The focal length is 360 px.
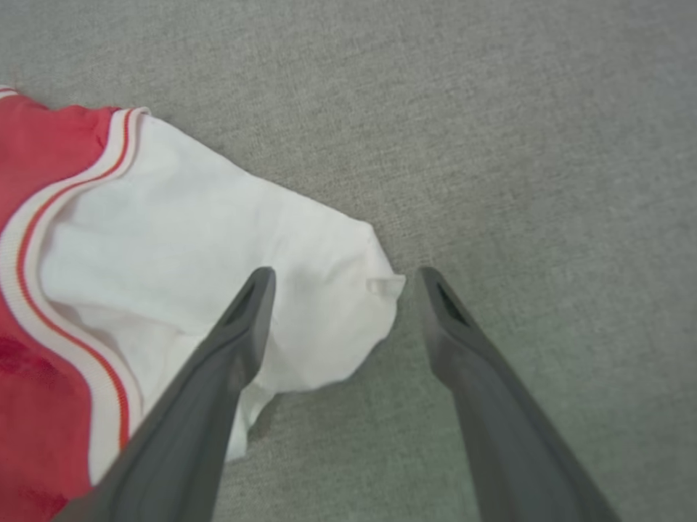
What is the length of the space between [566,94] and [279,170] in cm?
11.4

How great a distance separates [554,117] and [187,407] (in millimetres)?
150

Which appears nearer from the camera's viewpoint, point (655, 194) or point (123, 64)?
point (655, 194)

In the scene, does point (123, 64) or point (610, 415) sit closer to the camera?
point (610, 415)

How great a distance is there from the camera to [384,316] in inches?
4.94

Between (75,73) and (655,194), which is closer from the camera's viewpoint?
(655,194)

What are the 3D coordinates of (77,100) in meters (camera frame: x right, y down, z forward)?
(-0.125, -0.074, 0.156)

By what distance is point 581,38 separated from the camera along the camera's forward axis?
137 mm

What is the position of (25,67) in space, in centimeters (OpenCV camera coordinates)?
(-16.4, -9.8, 16.7)

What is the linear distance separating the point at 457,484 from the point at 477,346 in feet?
0.220

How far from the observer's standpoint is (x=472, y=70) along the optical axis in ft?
0.452

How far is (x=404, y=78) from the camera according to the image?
140 millimetres

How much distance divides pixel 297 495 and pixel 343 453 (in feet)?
0.073

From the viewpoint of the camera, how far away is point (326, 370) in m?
0.125

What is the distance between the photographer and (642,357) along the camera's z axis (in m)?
0.117

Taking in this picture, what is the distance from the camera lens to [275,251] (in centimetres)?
12.8

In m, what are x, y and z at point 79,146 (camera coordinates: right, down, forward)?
(-0.108, -0.046, 0.136)

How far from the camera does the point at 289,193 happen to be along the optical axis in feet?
0.436

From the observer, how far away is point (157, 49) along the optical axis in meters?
0.156

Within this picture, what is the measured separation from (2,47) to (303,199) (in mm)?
196

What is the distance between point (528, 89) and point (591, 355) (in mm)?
100
